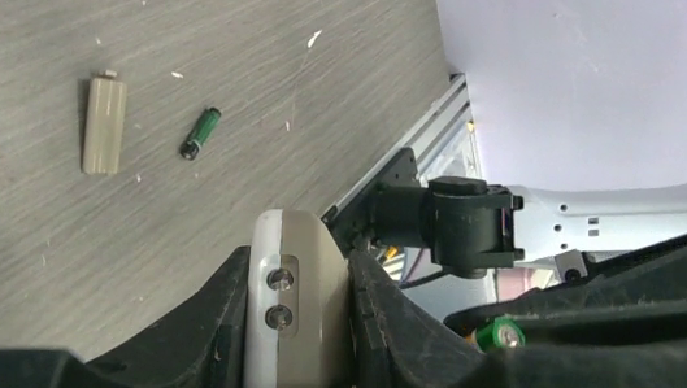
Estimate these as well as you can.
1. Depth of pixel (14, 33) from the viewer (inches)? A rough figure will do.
11 in
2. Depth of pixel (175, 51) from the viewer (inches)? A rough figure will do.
15 in
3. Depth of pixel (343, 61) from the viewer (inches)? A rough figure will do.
22 in
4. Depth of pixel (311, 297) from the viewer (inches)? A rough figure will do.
4 in
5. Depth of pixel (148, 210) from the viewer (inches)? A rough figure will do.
14 in
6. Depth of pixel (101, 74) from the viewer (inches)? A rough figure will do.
13 in
